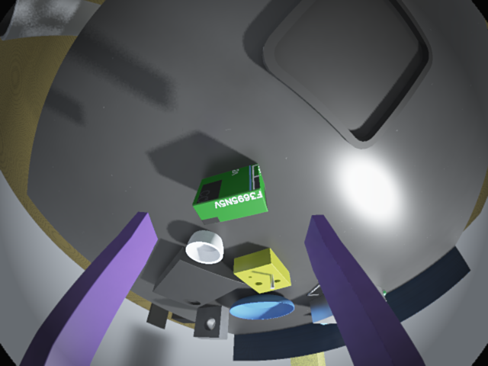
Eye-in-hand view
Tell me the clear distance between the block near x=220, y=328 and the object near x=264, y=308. 1.2 inches
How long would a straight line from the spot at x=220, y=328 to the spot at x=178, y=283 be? 7.3 inches
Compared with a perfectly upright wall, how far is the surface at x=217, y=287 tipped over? 90°
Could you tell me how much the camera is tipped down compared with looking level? 57°
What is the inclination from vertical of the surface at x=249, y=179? 0°
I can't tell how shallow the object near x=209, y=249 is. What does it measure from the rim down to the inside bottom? 0.7 inches
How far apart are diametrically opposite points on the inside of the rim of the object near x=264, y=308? 5.5 inches
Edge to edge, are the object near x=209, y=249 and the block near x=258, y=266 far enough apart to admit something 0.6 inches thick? Yes
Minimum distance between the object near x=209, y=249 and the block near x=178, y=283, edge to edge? 0.4 inches
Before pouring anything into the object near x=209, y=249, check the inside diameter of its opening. 1.6 inches
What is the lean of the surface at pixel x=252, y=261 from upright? 0°
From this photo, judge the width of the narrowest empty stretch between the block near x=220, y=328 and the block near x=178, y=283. 2.3 inches
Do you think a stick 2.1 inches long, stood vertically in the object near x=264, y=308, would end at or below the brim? No
